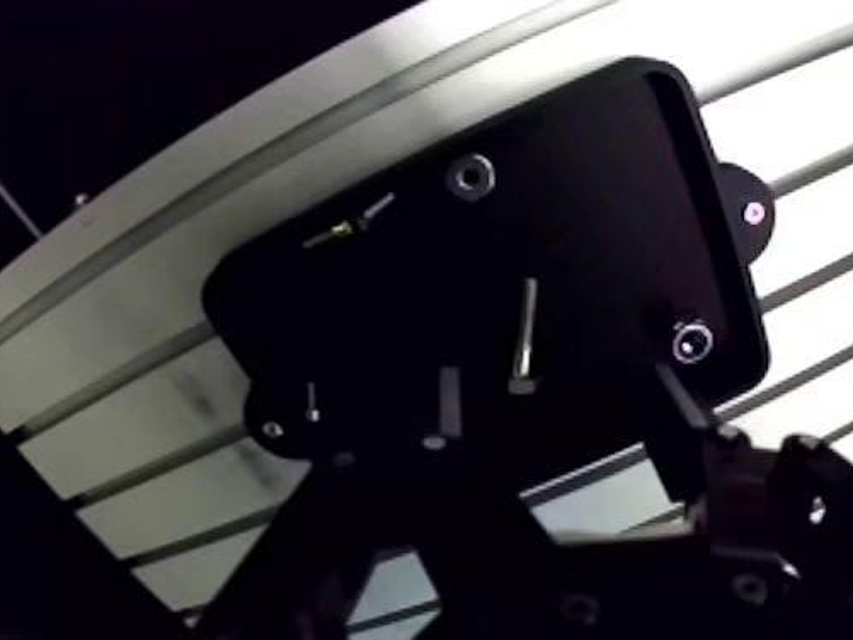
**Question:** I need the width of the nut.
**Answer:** Approximately 18 millimeters

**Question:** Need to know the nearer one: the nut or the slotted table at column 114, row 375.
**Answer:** The nut

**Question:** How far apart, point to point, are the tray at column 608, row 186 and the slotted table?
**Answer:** Approximately 237 millimeters

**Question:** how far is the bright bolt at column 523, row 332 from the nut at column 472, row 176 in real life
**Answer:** Approximately 64 millimeters

